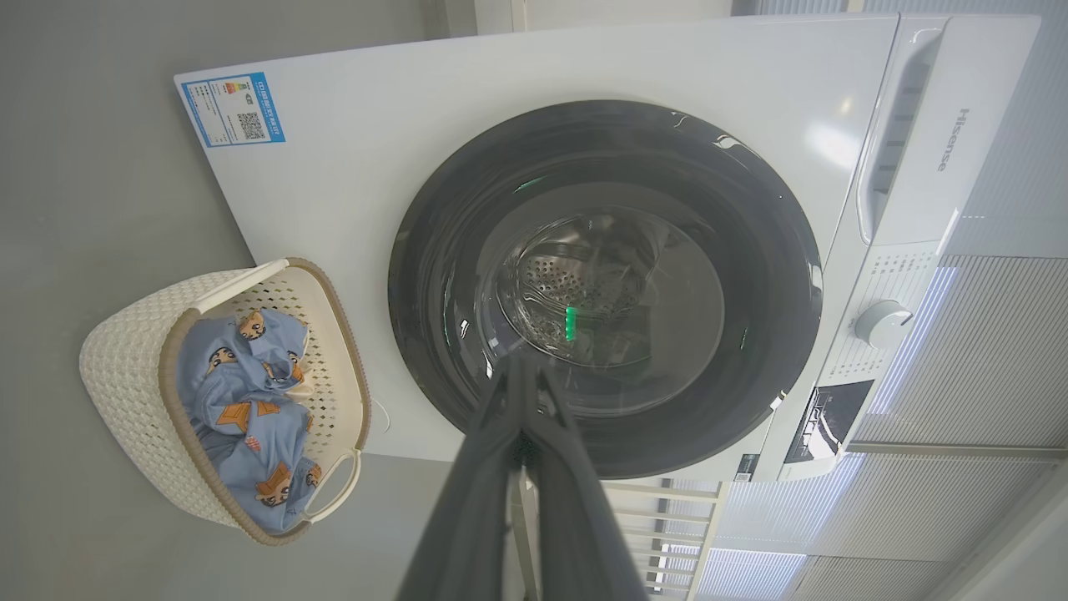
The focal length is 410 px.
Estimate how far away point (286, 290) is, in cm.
48.7
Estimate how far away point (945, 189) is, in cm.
36.0
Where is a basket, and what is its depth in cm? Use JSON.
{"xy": [128, 360], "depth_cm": 32.9}
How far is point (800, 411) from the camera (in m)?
0.513
